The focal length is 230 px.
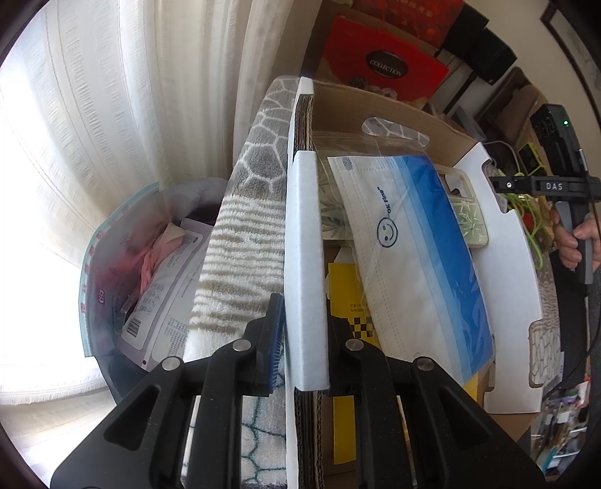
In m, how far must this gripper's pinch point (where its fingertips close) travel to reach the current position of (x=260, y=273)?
0.027

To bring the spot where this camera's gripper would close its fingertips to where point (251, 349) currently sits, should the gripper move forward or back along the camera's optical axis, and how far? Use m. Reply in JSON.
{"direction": "back", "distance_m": 0.056}

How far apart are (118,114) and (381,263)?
11.21 inches

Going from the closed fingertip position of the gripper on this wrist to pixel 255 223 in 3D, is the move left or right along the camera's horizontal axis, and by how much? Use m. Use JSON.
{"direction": "left", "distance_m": 0.026}

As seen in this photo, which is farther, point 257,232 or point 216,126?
point 216,126

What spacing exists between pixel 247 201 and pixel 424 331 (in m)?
0.138

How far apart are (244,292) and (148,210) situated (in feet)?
1.058

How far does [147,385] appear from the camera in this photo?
5.1cm

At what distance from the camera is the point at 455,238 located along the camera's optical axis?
0.439 ft

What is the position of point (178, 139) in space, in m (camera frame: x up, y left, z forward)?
(0.163, 0.187, 0.304)

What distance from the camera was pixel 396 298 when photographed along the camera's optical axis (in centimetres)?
12.0

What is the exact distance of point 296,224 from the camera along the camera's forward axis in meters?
0.083

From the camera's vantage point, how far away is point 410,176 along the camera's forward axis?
14.0cm

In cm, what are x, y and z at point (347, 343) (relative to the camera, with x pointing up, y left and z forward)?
(-3.6, -1.7, 7.6)

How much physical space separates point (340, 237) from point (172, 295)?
0.340 meters

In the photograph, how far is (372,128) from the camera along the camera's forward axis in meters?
0.217

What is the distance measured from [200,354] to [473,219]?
22.1 cm

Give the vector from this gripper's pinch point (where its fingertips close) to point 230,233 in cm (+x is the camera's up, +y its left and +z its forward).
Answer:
(4.1, 4.1, 0.6)

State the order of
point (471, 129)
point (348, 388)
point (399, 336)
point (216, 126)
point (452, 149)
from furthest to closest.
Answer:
point (471, 129) > point (216, 126) > point (452, 149) > point (399, 336) > point (348, 388)

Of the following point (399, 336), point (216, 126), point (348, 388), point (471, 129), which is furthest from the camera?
point (471, 129)

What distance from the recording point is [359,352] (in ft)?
0.236

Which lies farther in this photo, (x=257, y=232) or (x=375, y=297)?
(x=257, y=232)

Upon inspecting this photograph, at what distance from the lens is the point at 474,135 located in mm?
698

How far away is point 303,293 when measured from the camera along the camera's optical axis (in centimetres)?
7.2

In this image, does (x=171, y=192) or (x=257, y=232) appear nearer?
(x=257, y=232)

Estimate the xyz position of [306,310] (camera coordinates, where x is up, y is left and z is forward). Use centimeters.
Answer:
(-2.1, -0.3, 7.0)

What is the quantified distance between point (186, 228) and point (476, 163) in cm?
48.2
